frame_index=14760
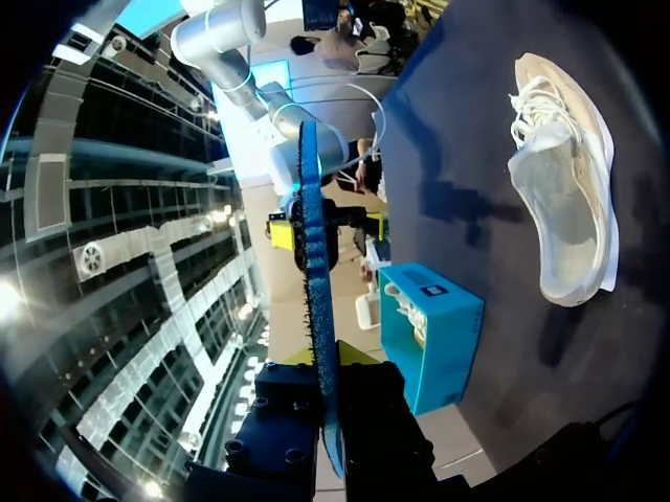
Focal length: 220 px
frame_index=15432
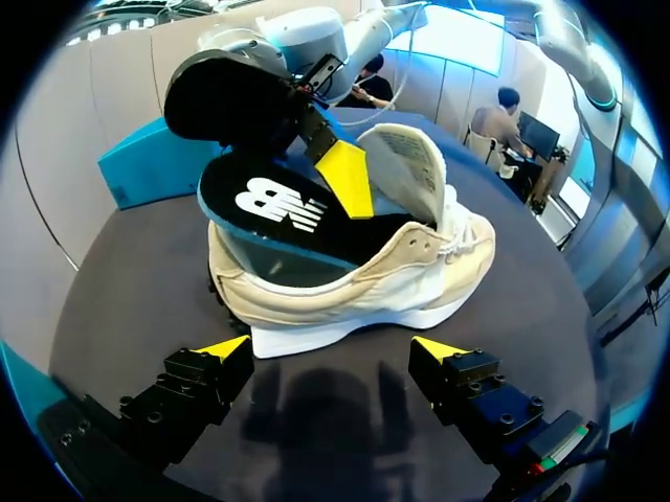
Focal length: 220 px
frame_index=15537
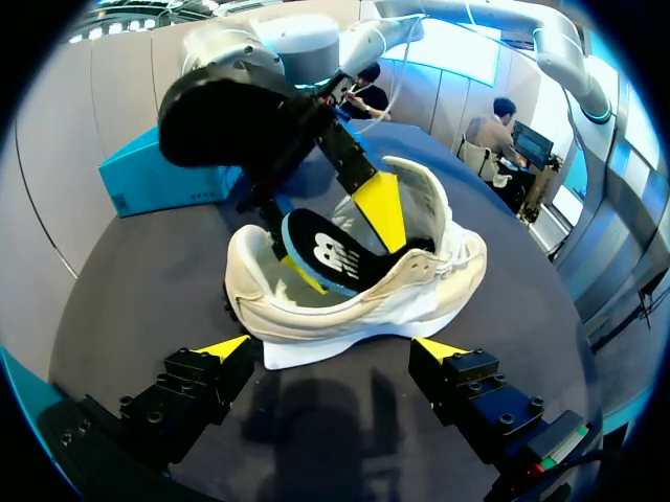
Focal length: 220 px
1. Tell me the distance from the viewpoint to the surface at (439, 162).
approximately 0.54 metres
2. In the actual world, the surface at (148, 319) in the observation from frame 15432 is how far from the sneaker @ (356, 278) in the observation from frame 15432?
approximately 0.24 metres
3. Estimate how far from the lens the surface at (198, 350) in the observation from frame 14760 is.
approximately 4.24 metres
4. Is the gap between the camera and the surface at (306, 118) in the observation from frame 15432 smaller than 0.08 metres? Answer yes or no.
no
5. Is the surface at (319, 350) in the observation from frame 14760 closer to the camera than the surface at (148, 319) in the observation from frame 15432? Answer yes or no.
yes
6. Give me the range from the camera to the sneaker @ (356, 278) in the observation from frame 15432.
approximately 0.12 metres
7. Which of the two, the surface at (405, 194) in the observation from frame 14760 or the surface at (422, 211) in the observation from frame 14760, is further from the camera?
the surface at (405, 194) in the observation from frame 14760
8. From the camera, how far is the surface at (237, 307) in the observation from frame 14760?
approximately 6.51 metres
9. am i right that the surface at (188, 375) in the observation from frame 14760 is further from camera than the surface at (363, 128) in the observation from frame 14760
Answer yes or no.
yes
